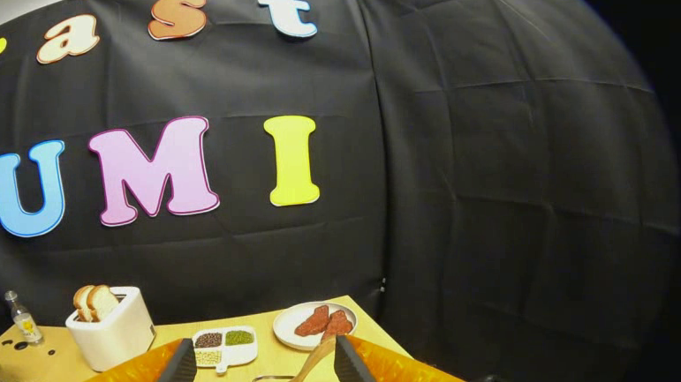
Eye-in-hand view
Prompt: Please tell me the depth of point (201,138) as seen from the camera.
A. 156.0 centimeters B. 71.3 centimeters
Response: B

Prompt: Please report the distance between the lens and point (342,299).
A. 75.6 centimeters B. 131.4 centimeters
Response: A

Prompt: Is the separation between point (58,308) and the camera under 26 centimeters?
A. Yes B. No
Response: B

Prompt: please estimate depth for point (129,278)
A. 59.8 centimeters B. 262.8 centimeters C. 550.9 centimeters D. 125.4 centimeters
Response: A

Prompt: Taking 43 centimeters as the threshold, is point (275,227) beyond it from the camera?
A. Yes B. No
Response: A

